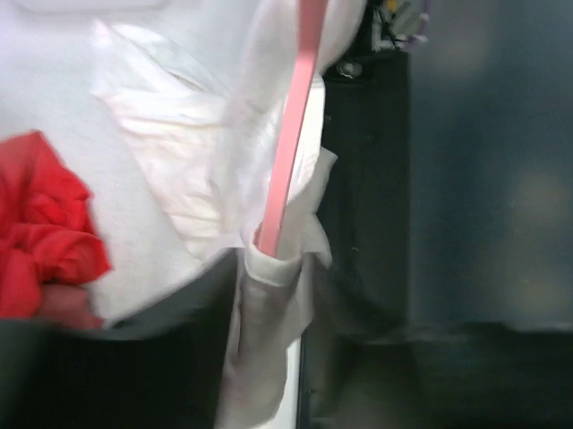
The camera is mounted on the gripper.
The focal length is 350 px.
In the left-right direction, the cloth seen at <50, 245> is displaced from the claw by 25.7 cm to the left.
The lateral move that lines the hand up with the pink bar is 0.1 cm to the right.
In camera coordinates, the cloth seen at <50, 245> has a depth of 38.6 cm.
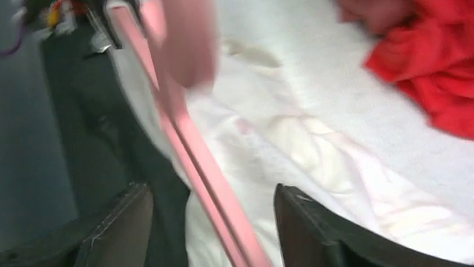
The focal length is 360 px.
In the left-right direction, the fabric seen at <443, 58> is displaced from the claw by 24.7 cm to the right.
In camera coordinates, the fabric seen at <443, 58> has a depth of 37.0 cm.
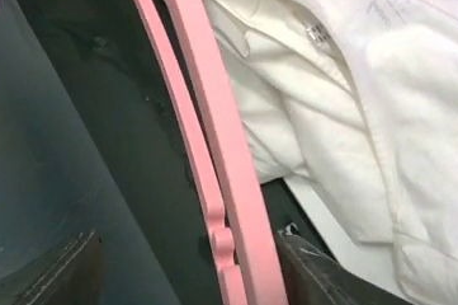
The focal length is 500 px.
In the left-right direction, the cloth seen at <421, 85> is displaced from the claw by 17.0 cm to the right.
In camera coordinates, the cloth seen at <421, 85> has a depth of 35.3 cm.
